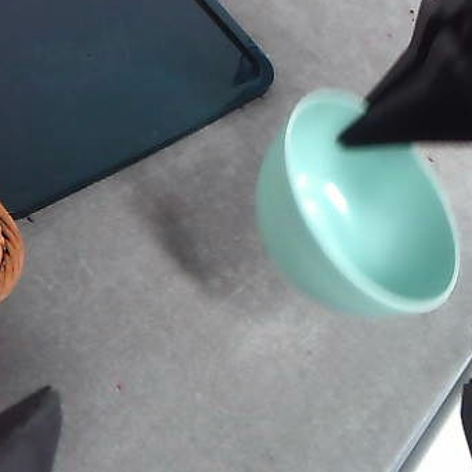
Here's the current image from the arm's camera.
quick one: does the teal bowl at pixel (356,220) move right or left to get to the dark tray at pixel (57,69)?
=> left
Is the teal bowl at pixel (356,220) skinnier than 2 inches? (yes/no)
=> no
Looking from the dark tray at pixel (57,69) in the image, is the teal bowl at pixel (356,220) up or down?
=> down
